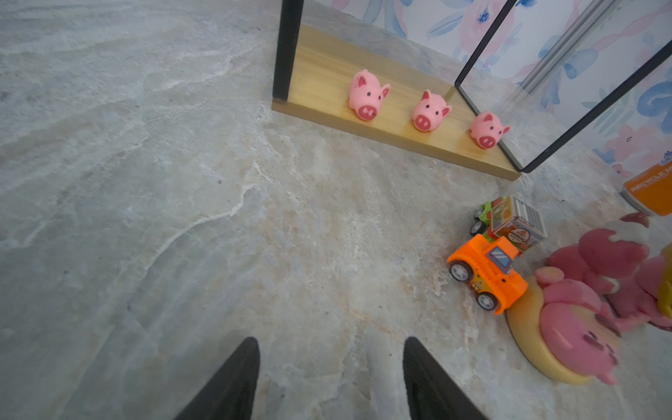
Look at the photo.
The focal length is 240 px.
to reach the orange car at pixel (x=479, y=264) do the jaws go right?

yes

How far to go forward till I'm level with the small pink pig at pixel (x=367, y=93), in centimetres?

17.0

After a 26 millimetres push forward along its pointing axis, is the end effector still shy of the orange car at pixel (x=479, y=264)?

yes

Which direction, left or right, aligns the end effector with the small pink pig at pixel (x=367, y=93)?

right

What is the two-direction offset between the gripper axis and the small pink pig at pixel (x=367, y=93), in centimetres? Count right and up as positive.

3.5, 8.3

